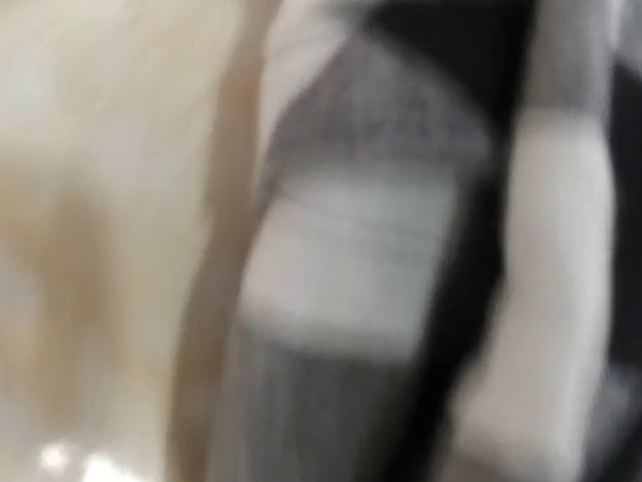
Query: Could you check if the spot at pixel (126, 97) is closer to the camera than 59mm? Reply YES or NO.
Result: NO
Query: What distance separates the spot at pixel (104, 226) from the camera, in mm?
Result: About 126mm.
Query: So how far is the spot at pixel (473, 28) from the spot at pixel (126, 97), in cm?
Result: Best guess: 6.2cm.
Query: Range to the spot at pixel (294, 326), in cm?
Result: Depth: 9.5cm.
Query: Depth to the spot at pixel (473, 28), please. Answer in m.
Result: Approximately 0.094m.
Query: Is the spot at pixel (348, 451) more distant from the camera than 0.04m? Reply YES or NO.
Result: YES
